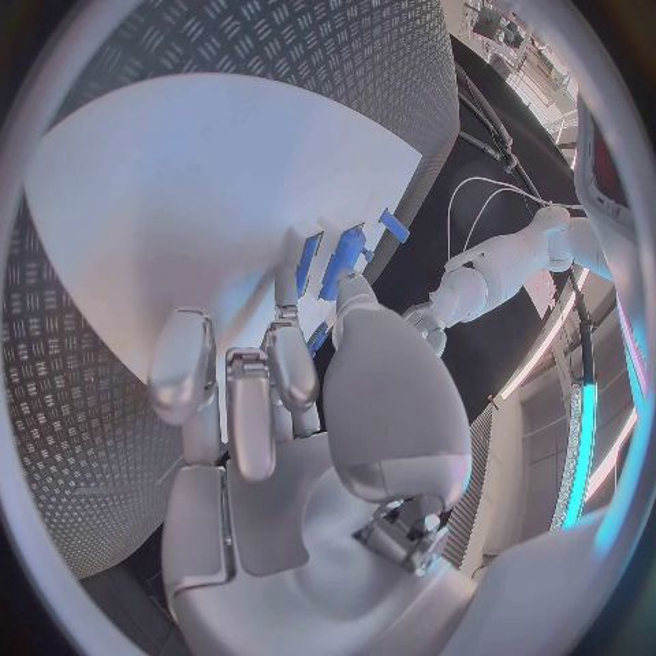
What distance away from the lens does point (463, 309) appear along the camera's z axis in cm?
28.0

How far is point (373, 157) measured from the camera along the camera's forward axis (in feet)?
0.436

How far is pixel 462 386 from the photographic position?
0.950 meters

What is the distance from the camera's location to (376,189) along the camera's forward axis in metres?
0.177

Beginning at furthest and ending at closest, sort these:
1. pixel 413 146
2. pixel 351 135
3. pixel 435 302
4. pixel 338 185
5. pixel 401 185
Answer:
pixel 435 302 → pixel 401 185 → pixel 413 146 → pixel 338 185 → pixel 351 135

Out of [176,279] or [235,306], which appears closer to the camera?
[176,279]

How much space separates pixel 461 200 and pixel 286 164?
79.5 cm

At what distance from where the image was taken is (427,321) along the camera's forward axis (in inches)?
13.14

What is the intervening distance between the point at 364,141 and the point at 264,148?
8.8cm

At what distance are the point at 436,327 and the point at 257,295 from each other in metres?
0.332

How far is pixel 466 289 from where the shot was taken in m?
0.271

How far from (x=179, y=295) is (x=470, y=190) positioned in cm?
88.3

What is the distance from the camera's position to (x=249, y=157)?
60 millimetres

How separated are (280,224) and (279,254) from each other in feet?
0.066

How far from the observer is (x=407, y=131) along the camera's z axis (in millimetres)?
151

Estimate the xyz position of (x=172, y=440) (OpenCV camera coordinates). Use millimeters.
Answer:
(-154, 94, 140)

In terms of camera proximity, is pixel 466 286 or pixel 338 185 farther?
pixel 466 286

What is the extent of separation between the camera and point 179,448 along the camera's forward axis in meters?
0.161

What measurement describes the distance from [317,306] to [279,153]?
202mm

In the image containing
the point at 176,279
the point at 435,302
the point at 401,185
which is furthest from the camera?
the point at 435,302

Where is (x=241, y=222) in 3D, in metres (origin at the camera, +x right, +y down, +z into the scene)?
(-0.039, -0.041, 0.078)

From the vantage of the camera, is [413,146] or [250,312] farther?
[413,146]

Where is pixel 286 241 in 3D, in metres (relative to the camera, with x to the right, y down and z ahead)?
(-0.023, -0.046, 0.116)
